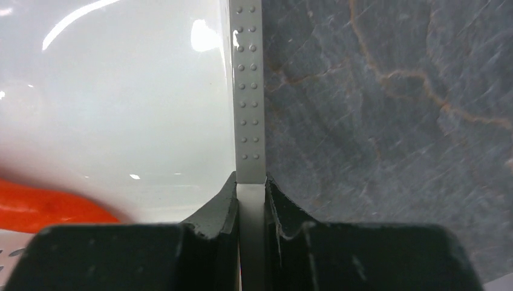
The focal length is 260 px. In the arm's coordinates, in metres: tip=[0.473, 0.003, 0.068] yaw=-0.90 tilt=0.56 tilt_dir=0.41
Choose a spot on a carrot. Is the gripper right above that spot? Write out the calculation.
Carrot: pixel (34, 208)
Going straight down, the gripper lands at: (242, 144)
Error right in the picture ≈ -0.140 m
Error up in the picture ≈ -0.030 m
Picture right, in the arm's axes = (cos(yaw), sin(yaw)) = (cos(-0.90), sin(-0.90)) = (0.622, -0.783)
Picture up, in the arm's axes = (-sin(yaw), cos(yaw)) = (0.783, 0.622)
Move = error right · picture right + error up · picture up = -0.140 · (0.622, -0.783) + (-0.030) · (0.783, 0.622) = (-0.111, 0.091) m
Target = tip + move = (0.473, 0.003) + (-0.111, 0.091) = (0.362, 0.094) m
Length of the move = √((-0.111)² + 0.091²) = 0.144 m
Lined up (within 0.02 m)? 0.144 ≥ 0.02, so no
